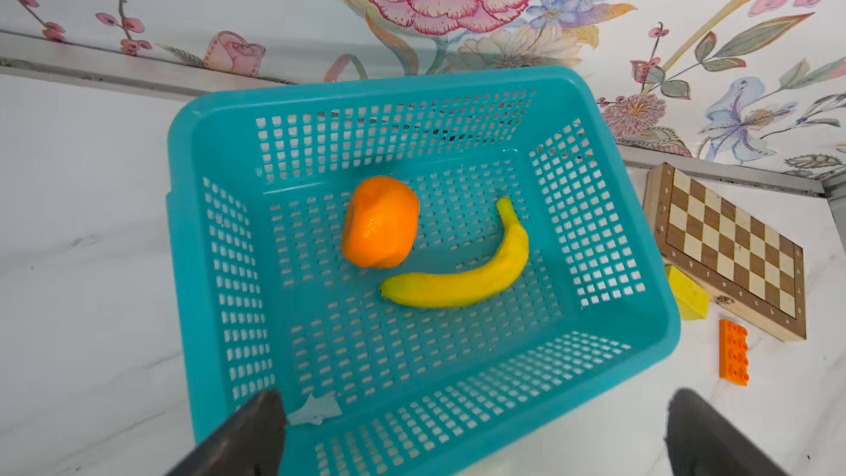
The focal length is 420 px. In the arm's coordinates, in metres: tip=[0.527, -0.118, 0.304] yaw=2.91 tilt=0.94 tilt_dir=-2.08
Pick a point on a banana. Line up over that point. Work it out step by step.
Banana: pixel (461, 277)
Going straight down, the gripper lands at: (347, 391)
Error right in the image ≈ 0.087 m
Error up in the image ≈ 0.086 m
Image right, in the arm's axes = (cos(yaw), sin(yaw)) = (cos(2.91), sin(2.91)) = (-0.973, 0.230)
Image up, in the arm's axes = (-sin(yaw), cos(yaw)) = (-0.230, -0.973)
Move = error right × image right + error up × image up = 0.087 × (-0.973, 0.230) + 0.086 × (-0.230, -0.973) = (-0.104, -0.064) m
Target = tip + move = (0.527, -0.118) + (-0.104, -0.064) = (0.423, -0.182) m
Length of the move = √((-0.104)² + (-0.064)²) = 0.122 m
Lined up before moving (within 0.02 m)? 0.122 ≥ 0.02, so no
